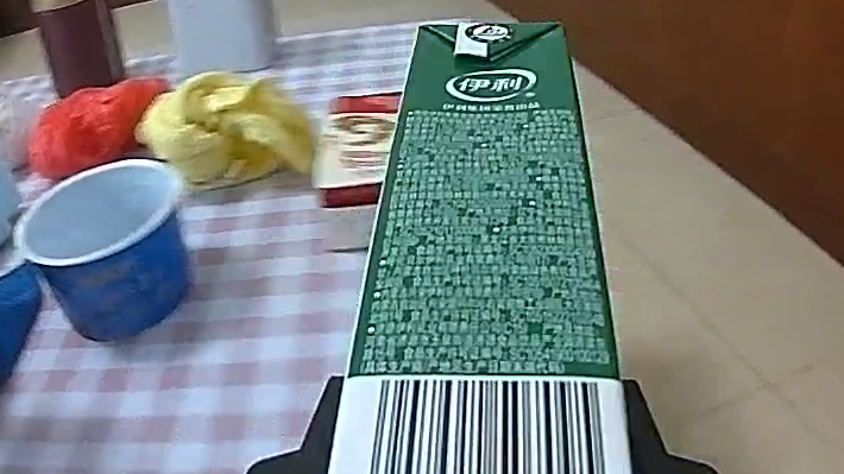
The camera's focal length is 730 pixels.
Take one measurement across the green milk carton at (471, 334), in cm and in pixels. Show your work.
Real span ≈ 3.5 cm
Edges: (354, 334), (612, 334)
Span in the image = 612 - 354 = 258 px
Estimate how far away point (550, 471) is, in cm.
8.2
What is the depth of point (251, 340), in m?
0.297
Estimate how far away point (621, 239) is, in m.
1.137
